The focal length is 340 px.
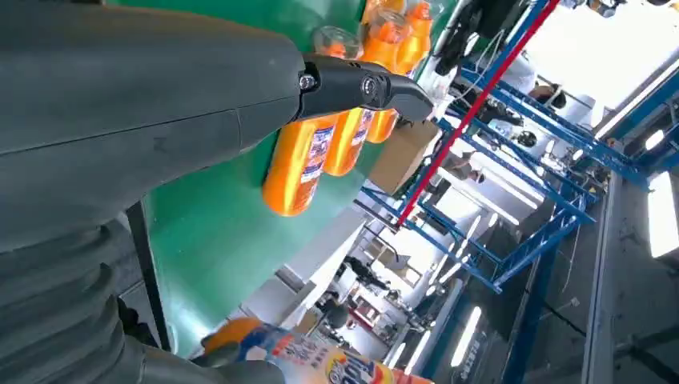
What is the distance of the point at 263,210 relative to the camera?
2.055 ft
